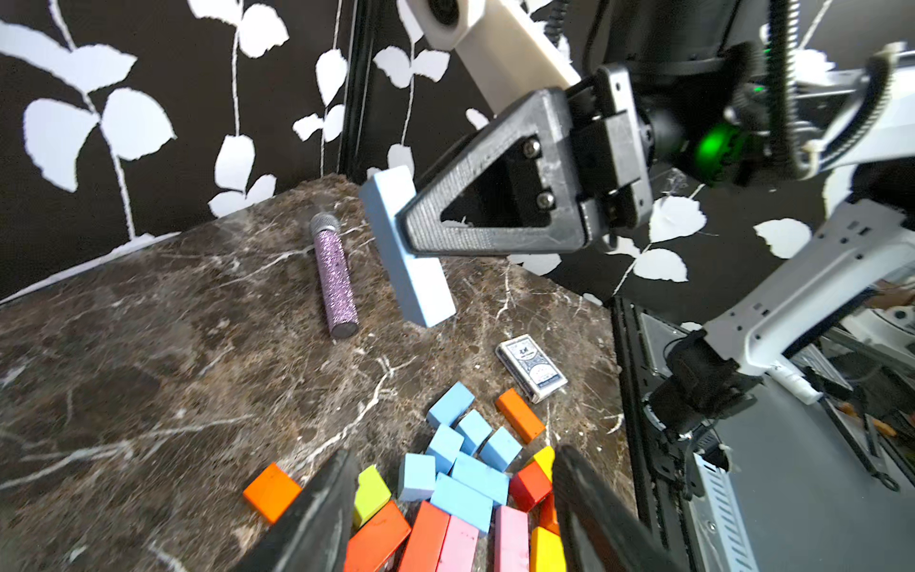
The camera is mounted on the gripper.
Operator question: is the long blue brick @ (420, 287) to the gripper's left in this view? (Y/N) Y
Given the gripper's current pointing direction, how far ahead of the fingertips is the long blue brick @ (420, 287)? 4.9 centimetres
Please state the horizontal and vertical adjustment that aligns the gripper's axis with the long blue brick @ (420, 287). 1.2 centimetres left; 2.8 centimetres up
